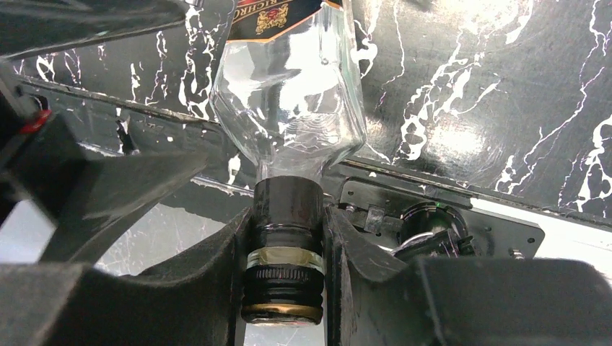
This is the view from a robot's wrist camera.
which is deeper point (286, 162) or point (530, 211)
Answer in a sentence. As for point (286, 162) and point (530, 211), the farther away is point (530, 211).
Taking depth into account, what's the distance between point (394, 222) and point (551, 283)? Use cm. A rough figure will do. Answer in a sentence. A straight line from point (394, 222) to point (551, 283) would be 31 cm long.
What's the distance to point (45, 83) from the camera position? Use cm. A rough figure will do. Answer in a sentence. The z-distance from the camera to point (45, 83) is 40 cm.
